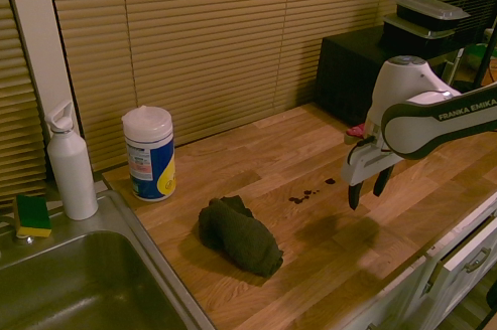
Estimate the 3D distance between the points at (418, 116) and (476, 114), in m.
0.08
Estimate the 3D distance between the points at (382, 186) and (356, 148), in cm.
19.8
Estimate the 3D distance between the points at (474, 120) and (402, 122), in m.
0.10
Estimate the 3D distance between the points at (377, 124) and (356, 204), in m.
0.20
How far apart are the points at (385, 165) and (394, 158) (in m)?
0.03
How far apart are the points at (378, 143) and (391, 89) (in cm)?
11.8
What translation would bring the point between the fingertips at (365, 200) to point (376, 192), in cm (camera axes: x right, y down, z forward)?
3.1, -1.6, 2.0
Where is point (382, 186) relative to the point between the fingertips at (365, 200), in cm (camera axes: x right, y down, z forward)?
3.9, -3.3, -0.1
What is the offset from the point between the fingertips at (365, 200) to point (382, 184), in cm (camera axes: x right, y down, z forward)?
3.9, -3.8, -0.3
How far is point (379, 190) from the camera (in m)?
0.94
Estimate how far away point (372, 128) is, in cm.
79.2
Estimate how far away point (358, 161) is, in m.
0.78
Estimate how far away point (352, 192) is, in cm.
87.5
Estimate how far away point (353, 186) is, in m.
0.86
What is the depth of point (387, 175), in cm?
90.9
